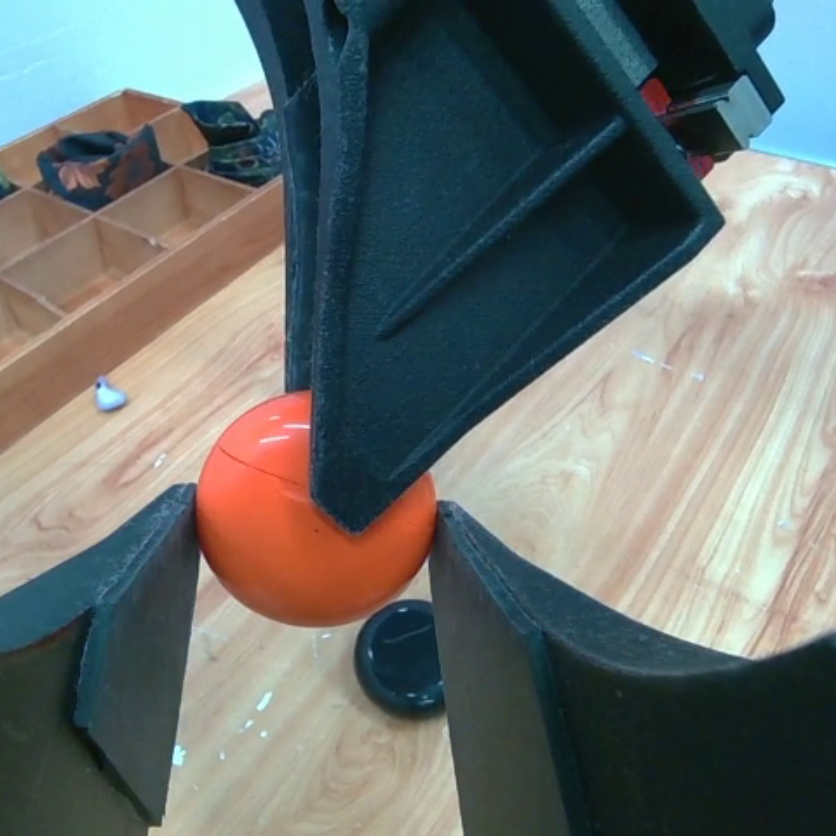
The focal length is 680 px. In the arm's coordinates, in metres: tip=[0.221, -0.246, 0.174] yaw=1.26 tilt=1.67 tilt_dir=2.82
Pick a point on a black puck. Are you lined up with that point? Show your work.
Black puck: pixel (396, 648)
Where the gripper would land if lowered vertically: (315, 508)
Offset right in the image ≈ 0.017 m
Offset up in the image ≈ 0.040 m (measured in the arm's xy plane; from this camera angle, the point appears below the landing spot)
Image right, in the arm's axes = (cos(yaw), sin(yaw)) = (cos(1.26), sin(1.26)) = (0.306, 0.952)
Image up, in the arm's axes = (-sin(yaw), cos(yaw)) = (-0.952, 0.306)
Move = offset right × image right + offset up × image up = 0.017 × (0.306, 0.952) + 0.040 × (-0.952, 0.306) = (-0.033, 0.028) m
New position = tip + move = (0.221, -0.246) + (-0.033, 0.028) = (0.188, -0.218) m
Distance to move = √((-0.033)² + 0.028²) = 0.043 m
Lined up (within 0.02 m)? 0.043 ≥ 0.02, so no
